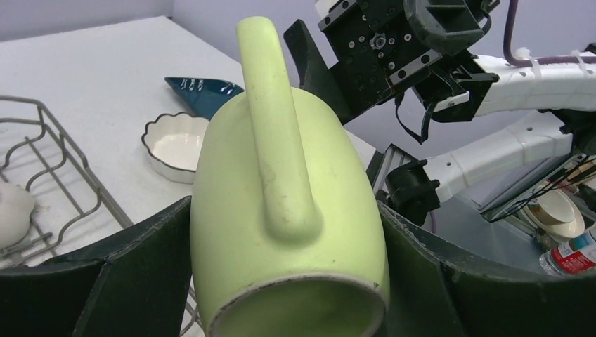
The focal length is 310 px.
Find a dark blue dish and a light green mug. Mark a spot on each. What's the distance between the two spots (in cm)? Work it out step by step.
Dark blue dish: pixel (205, 93), depth: about 64.4 cm
Light green mug: pixel (290, 270), depth: about 7.9 cm
Difference across the image: about 27.2 cm
Depth difference = 64.4 - 7.9 = 56.5 cm
Distance = sqrt(difference across the image^2 + depth difference^2) = sqrt(27.2^2 + 56.5^2) = 62.7 cm
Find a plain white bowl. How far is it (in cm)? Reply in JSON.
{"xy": [174, 133], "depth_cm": 54.0}
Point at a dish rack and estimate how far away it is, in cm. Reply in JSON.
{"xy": [44, 165], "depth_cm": 41.9}
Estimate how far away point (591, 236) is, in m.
0.643
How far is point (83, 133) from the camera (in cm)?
48.3
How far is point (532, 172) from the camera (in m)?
0.693
